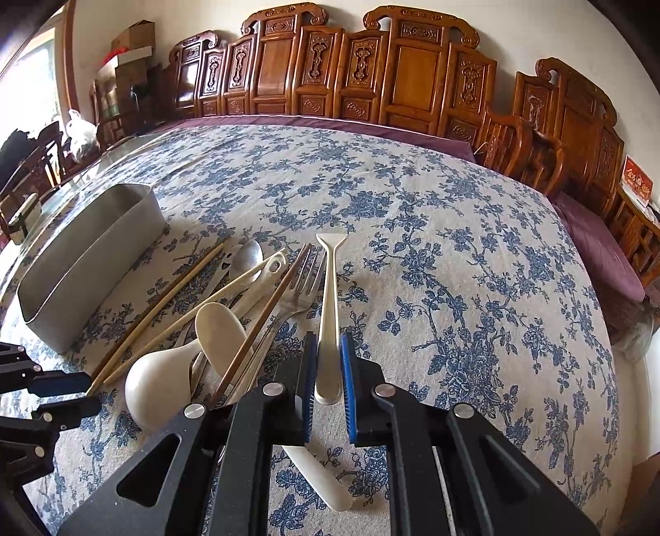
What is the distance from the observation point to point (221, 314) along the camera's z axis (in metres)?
0.159

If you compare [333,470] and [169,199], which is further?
[169,199]

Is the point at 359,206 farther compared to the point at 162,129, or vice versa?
the point at 162,129

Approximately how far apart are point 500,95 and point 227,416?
1.297 metres

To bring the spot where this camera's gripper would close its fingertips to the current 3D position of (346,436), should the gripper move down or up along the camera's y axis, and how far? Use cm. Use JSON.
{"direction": "down", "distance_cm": 5.5}

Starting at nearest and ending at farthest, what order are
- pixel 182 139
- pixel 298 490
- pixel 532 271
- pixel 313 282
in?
pixel 298 490 → pixel 313 282 → pixel 532 271 → pixel 182 139

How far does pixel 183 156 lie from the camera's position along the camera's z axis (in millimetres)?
415

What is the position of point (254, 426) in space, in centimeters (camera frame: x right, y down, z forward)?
(-2.1, 4.2, 6.1)

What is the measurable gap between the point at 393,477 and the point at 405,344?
0.126m

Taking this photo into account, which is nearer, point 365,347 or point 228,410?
point 228,410

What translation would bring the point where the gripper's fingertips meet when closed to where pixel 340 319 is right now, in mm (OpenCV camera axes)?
(7, -7, 52)

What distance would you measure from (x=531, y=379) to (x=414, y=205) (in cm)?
23.3

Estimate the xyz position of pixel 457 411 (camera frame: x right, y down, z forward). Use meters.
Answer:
(0.041, 0.042, 0.064)

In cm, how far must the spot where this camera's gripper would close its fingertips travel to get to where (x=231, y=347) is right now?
6.6

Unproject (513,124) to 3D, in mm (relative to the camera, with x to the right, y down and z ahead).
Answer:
(471, -391, 427)

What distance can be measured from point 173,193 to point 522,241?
0.488 metres

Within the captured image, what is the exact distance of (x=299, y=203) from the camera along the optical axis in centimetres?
28.1

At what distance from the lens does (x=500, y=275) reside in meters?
0.216

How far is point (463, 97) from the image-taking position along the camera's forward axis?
2.460 ft

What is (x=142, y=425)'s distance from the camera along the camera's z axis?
0.354 ft

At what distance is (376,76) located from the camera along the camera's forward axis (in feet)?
2.744

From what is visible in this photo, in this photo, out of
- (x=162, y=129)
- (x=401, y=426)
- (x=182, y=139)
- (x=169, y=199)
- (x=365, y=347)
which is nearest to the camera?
(x=401, y=426)

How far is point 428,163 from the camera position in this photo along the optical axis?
1.294 ft

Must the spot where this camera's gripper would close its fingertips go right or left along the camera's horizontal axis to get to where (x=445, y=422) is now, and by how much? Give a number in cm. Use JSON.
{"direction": "right", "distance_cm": 3.6}

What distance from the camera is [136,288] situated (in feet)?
0.630

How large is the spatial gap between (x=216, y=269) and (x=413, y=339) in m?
0.173
